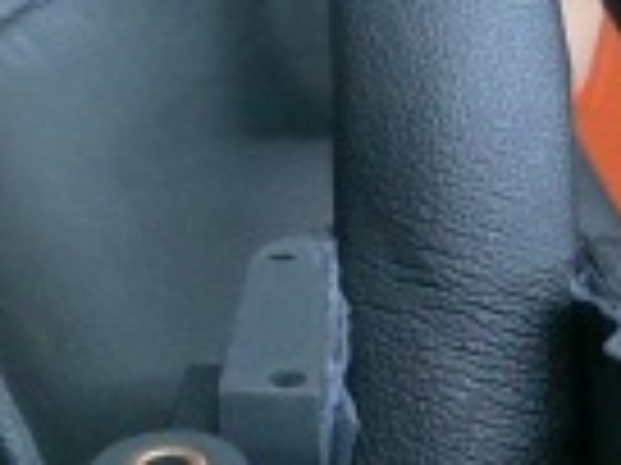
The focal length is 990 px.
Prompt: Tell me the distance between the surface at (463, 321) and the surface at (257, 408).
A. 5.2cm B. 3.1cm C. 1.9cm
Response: B

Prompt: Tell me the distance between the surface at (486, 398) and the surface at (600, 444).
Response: 1.2cm

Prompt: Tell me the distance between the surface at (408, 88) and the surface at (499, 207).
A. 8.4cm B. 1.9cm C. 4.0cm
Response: B

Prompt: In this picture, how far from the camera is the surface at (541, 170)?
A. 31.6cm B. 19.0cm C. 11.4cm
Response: C

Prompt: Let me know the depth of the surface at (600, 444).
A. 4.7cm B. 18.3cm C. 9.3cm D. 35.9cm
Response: C

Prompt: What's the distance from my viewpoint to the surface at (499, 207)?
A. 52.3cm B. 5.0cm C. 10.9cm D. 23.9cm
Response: C

